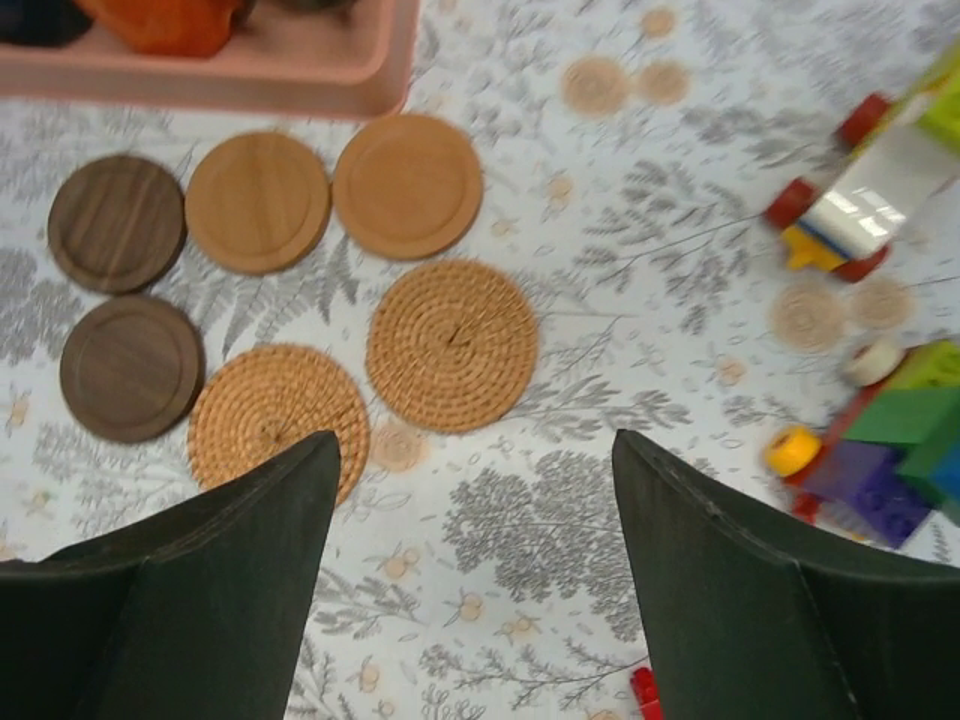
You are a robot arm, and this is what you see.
A gripper closing on the tan coaster @ <452, 345> needs an opening of about 3.8 in.
From the viewpoint of this photo, the pink tray is 13.8 in away.
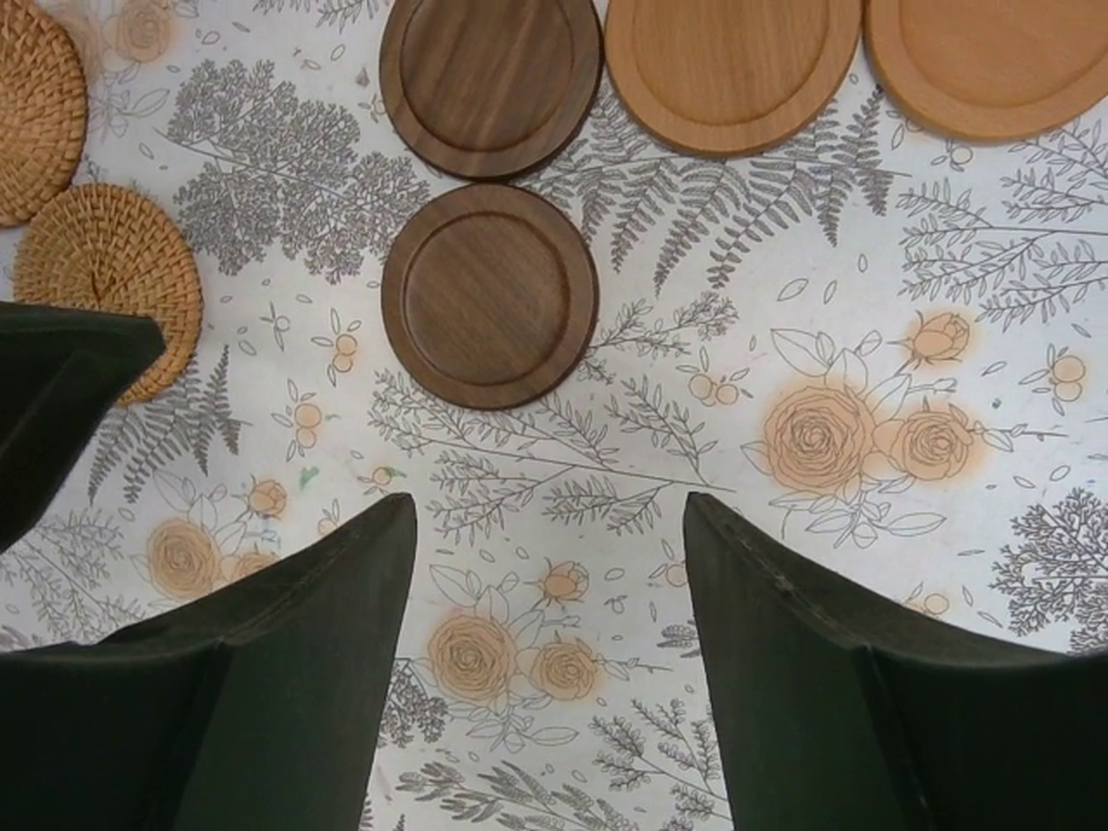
From the viewpoint of this photo, the tan coaster @ <721, 77> is 9.7 in away.
